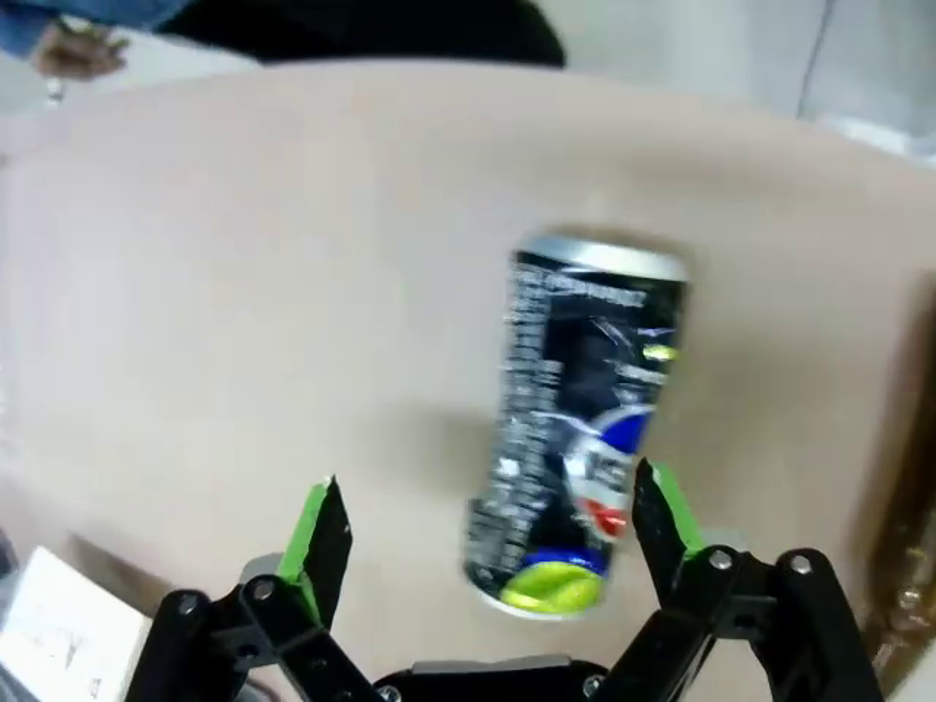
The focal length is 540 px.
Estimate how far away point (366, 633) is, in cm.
24.0
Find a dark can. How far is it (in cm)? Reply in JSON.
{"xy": [595, 307], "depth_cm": 13.6}
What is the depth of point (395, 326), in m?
0.20
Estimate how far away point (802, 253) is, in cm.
15.7
